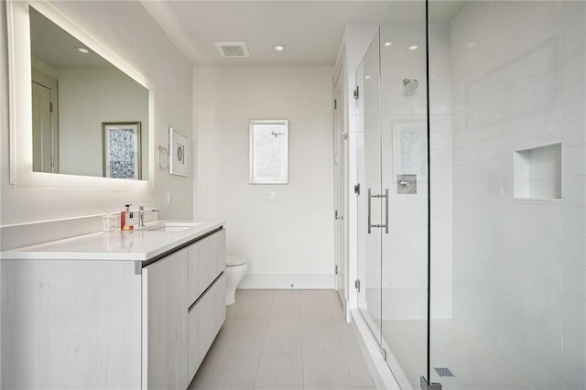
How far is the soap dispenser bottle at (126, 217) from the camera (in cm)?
188.8
